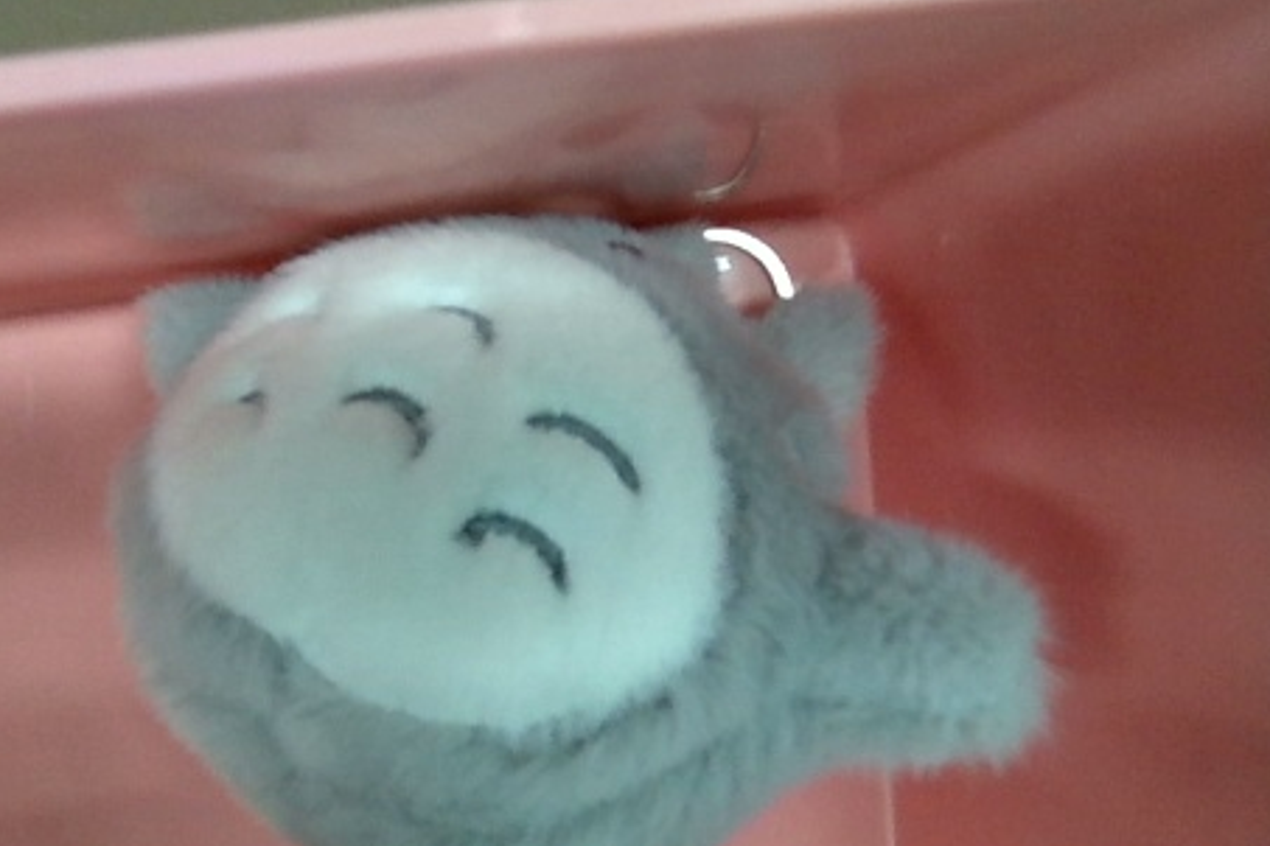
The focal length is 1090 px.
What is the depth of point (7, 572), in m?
0.180
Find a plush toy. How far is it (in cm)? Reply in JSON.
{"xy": [511, 595], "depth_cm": 10.3}
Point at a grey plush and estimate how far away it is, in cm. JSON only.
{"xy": [870, 640], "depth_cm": 11.0}
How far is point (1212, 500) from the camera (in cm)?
10.8
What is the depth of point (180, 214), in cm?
11.8
